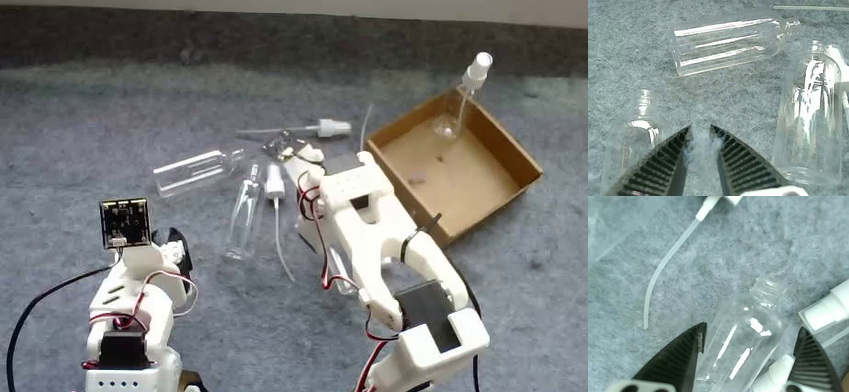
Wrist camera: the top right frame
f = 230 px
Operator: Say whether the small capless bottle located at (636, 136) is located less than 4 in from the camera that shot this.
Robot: No
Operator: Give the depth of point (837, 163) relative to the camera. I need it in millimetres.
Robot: Approximately 181 mm
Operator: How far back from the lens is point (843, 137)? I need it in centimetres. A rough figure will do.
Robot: Approximately 19 cm
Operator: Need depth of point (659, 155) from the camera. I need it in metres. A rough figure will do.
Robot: Approximately 0.11 m
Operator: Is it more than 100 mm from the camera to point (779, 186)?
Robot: No
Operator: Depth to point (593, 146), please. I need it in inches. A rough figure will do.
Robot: Approximately 7 in
